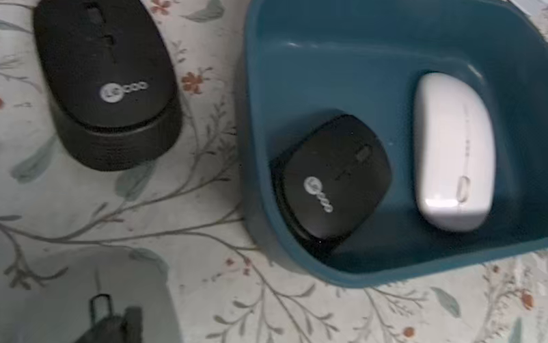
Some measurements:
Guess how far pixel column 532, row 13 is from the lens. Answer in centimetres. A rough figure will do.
41 cm
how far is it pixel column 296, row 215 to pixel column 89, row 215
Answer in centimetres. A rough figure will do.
10 cm
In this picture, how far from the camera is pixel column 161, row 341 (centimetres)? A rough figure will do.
22 cm
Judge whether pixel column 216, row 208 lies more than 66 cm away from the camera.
No
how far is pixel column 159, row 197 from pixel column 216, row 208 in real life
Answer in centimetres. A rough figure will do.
3 cm
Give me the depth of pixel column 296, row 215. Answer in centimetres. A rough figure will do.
25 cm
